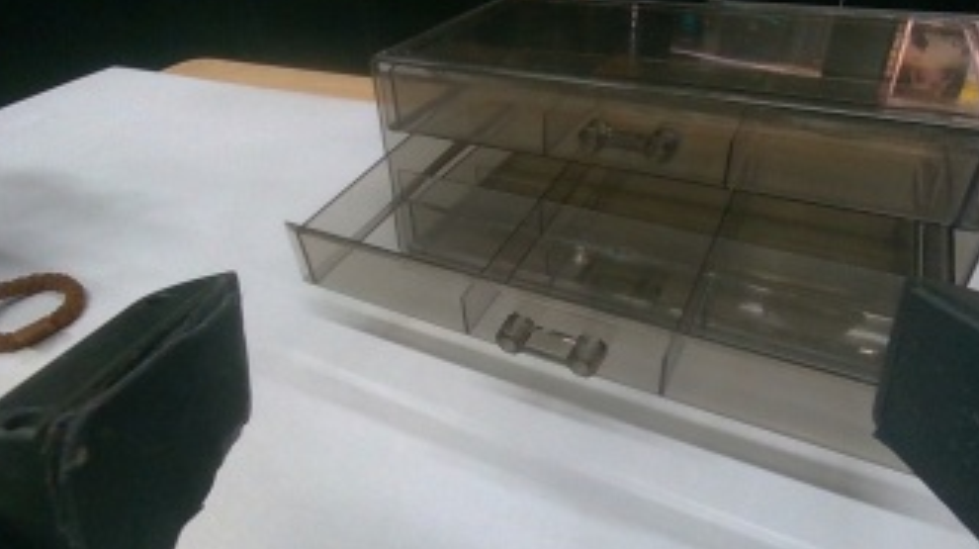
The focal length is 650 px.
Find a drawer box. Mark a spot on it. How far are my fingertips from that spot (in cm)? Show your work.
Where the fingertips would meet: at (545, 301), depth ≈ 11.2 cm
Drawer box: at (698, 99), depth ≈ 22.3 cm
Forward = object depth - fingertip depth = 22.3 - 11.2 = 11.1 cm
Right of the fingertips ≈ 6.2 cm
Down from the fingertips ≈ -6.3 cm
Straight-line distance = √(forward² + right² + down²) = √(11.1² + 6.2² + (-6.3)²) = 14.2 cm
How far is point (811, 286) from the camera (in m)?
0.238
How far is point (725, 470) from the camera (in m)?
0.218
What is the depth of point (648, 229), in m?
0.257
